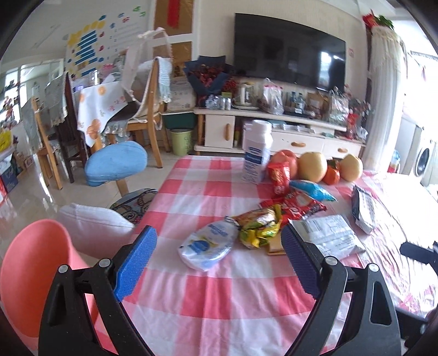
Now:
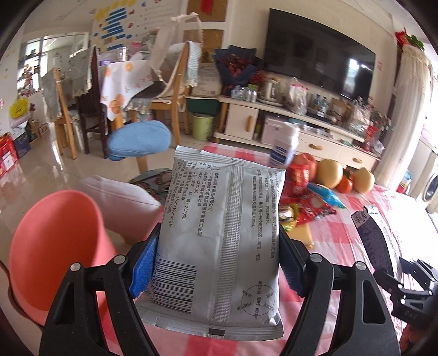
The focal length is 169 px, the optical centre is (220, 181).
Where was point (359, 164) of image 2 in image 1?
[345, 153]
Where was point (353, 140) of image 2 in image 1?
[335, 131]
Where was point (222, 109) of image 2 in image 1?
[199, 121]
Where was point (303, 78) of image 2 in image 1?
[277, 78]
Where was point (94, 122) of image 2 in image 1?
[76, 150]
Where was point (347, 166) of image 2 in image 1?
[332, 158]
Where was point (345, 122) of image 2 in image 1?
[324, 115]
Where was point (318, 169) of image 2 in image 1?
[300, 164]
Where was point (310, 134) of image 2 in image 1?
[290, 132]
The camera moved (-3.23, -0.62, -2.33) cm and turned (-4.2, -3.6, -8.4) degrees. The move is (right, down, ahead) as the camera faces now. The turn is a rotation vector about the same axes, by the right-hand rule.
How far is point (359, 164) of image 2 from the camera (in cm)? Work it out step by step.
Match in image 1: (345, 153)
Lens distortion: too large to triangulate
Estimated depth ≈ 130.9 cm
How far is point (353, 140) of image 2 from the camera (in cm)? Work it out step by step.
Match in image 1: (335, 131)
Lens distortion: too large to triangulate
Estimated depth ≈ 127.4 cm
